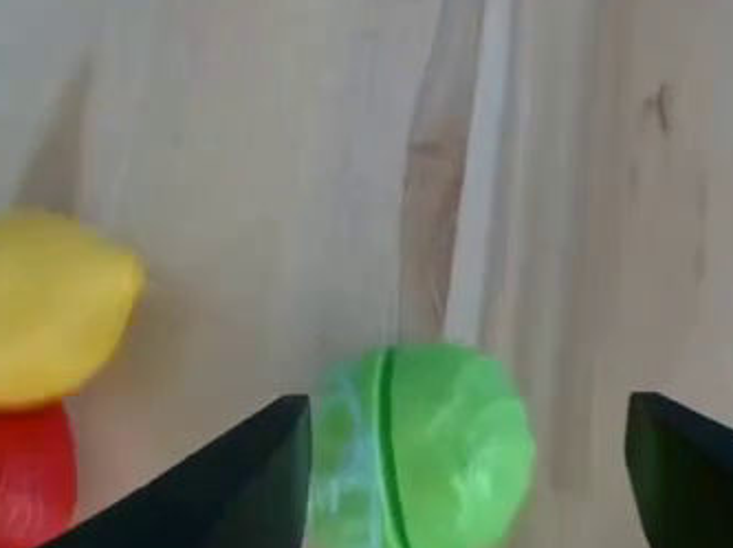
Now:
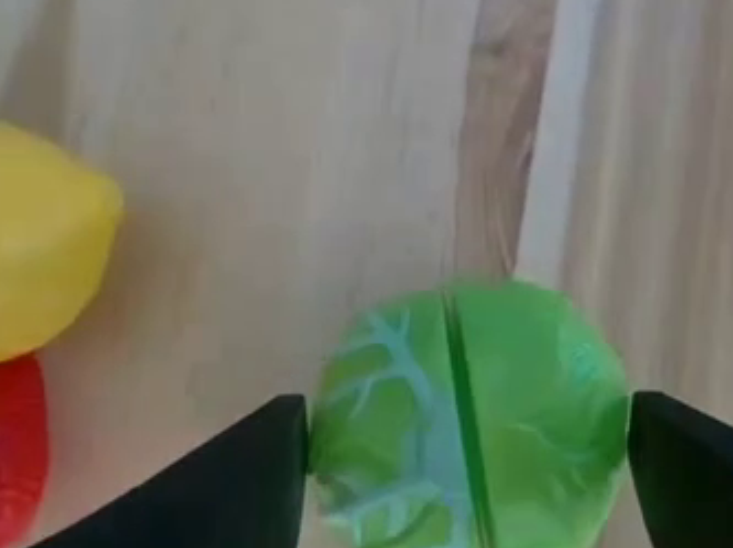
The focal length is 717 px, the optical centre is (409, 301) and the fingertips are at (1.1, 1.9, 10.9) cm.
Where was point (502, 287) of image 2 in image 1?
[434, 346]
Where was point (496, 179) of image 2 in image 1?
[429, 249]
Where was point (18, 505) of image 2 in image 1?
[52, 519]
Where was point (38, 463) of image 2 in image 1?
[66, 485]
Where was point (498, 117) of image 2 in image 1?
[429, 203]
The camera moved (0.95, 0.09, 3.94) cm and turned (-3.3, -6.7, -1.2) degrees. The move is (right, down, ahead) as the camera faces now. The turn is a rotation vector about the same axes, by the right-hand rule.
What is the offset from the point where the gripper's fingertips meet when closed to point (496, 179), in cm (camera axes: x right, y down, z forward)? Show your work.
Match in image 1: (429, 249)
Lens distortion: small
Corrected for the turn = (429, 249) rotated by (3.3, 6.7, 1.2) degrees = (516, 208)
Shift in y = 208 - 179 = 29 px
Pixels from centre = 208 - 301 = -93 px
Depth = (focal length * move down - pixels from centre * move ahead) / shift = (717 * 0.09 - (-93) * 3.94) / 29 = (64.53 - (-366.42)) / 29 = 430.95 / 29 = 14.9 cm
Right of the camera = (x - centre x) * depth / focal length = (496 - 409) * 14.9 / 717 = 1.8 cm
Down from the camera = (y - centre y) * depth / focal length = (179 - 301) * 14.9 / 717 = -2.5 cm
Offset = (right, down, depth) - fingertips = (1.8, -2.5, 14.9) - (1.1, 1.9, 10.9) = (0.7, -4.4, 4.0) cm
Between the fingers? no
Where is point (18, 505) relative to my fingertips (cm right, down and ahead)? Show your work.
Match in image 1: (52, 519)
Lens distortion: small
Corrected for the turn = (52, 519) rotated by (3.3, 6.7, 1.2) degrees = (152, 459)
Shift in x = 152 - 18 = 134 px
Pixels from centre = 152 - 409 = -257 px
Depth = (focal length * move right - pixels from centre * move ahead) / shift = (717 * 0.95 - (-257) * 3.94) / 134 = (681.15 - (-1012.58)) / 134 = 1693.73 / 134 = 12.6 cm
Right of the camera = (x - centre x) * depth / focal length = (18 - 409) * 12.6 / 717 = -6.9 cm
Down from the camera = (y - centre y) * depth / focal length = (505 - 301) * 12.6 / 717 = 3.6 cm
Offset = (right, down, depth) - fingertips = (-6.9, 3.6, 12.6) - (1.1, 1.9, 10.9) = (-8.0, 1.7, 1.7) cm
Between the fingers? no
